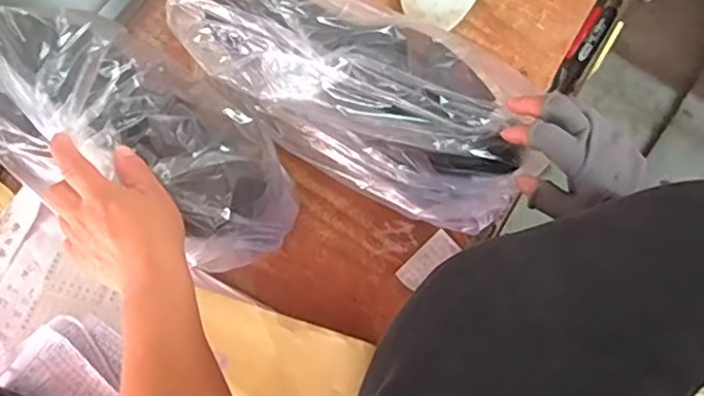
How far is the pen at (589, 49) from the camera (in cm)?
75.3
